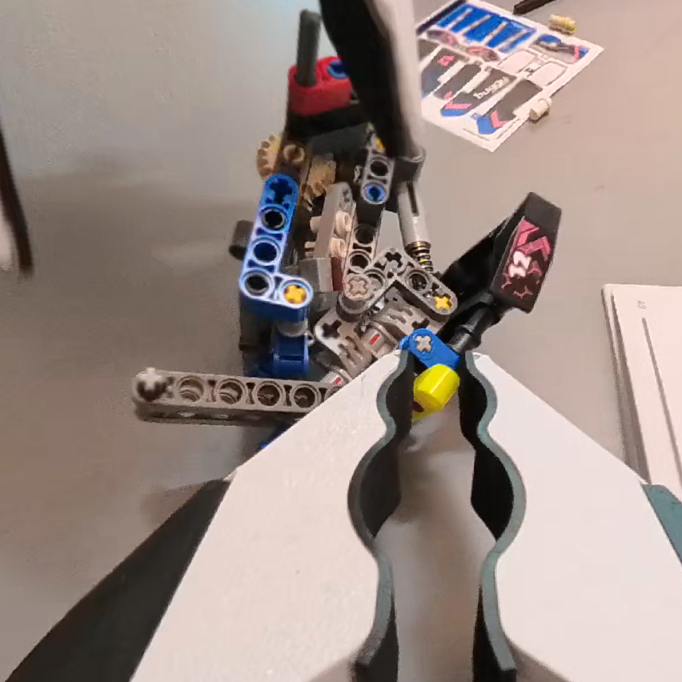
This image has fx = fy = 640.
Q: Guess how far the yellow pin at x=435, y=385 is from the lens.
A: 0.140 m
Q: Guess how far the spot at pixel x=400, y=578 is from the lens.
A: 0.161 m
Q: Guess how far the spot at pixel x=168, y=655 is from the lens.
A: 0.069 m
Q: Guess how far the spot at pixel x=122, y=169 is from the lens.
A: 0.278 m
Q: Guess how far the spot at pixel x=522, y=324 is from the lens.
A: 0.204 m
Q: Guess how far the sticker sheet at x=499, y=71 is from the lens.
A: 0.285 m
